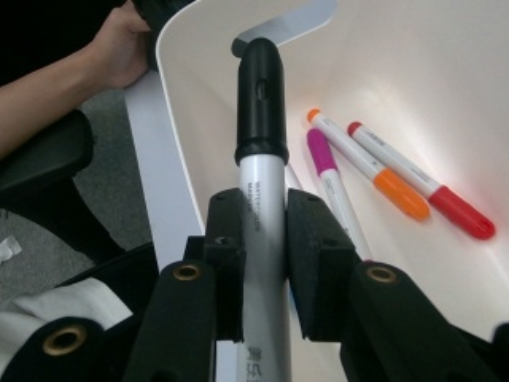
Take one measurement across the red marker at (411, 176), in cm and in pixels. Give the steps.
Physical span: about 13.1 cm
Endpoints: (348, 129), (491, 236)
Apparent span = sqrt((491 - 348)^2 + (236 - 129)^2) = 179 px
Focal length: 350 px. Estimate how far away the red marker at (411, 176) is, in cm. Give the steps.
Distance from the camera = focal length * physical span / apparent span = 350 * 13.1 / 179 = 25.6 cm
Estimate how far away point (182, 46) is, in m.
0.238
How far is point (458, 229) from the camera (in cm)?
25.8
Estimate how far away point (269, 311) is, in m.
0.086
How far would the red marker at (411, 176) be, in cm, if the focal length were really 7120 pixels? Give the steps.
Distance from the camera = focal length * physical span / apparent span = 7120 * 13.1 / 179 = 521.1 cm
